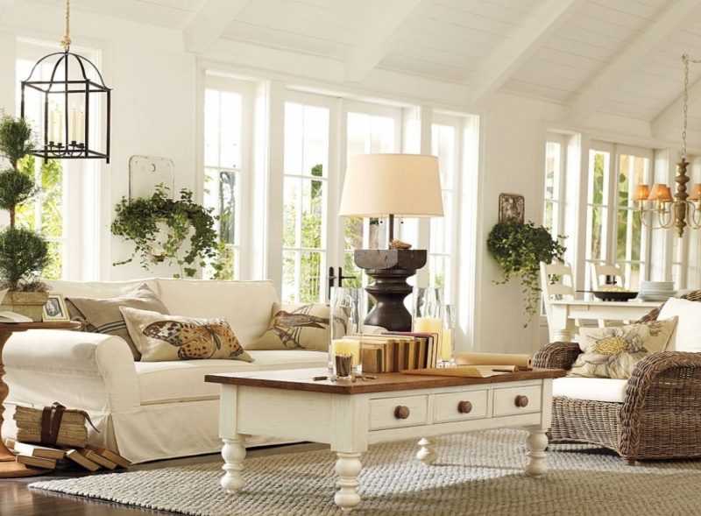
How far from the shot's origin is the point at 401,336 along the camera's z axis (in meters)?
3.79

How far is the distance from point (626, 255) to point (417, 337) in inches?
272

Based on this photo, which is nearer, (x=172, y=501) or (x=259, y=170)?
(x=172, y=501)

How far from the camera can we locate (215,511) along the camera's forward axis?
3336 millimetres

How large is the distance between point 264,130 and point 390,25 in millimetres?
1177

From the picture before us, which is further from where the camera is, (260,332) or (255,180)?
(255,180)

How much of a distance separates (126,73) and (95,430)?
2.91 metres

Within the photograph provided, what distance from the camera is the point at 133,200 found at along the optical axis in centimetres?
639

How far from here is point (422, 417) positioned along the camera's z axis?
3463 mm

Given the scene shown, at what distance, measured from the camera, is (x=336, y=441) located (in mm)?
3205

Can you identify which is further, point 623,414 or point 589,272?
point 589,272

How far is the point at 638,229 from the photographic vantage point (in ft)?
33.9

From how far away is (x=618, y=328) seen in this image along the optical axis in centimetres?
491

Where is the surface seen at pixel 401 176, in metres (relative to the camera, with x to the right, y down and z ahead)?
(0.23, -0.36, 4.52)

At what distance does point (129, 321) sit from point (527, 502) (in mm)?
2057

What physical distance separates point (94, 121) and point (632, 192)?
5.92 m

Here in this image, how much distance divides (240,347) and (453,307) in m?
1.34

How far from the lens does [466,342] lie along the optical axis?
8.65 metres

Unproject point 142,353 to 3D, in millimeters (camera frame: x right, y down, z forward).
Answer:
(-955, 438, 4637)

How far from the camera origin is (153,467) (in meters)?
4.17

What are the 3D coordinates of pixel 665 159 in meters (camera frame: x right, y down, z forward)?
(3.25, -1.02, 10.42)

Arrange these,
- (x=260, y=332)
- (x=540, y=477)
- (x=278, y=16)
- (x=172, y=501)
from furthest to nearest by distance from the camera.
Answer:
(x=278, y=16) > (x=260, y=332) > (x=540, y=477) > (x=172, y=501)

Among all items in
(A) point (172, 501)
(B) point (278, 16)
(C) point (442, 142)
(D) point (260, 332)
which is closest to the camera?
(A) point (172, 501)
